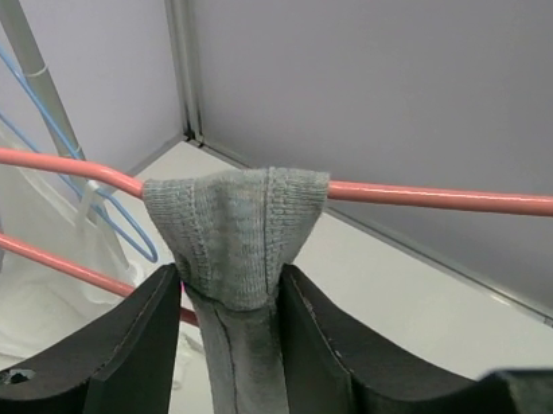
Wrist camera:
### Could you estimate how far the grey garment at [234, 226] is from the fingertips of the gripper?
25 mm

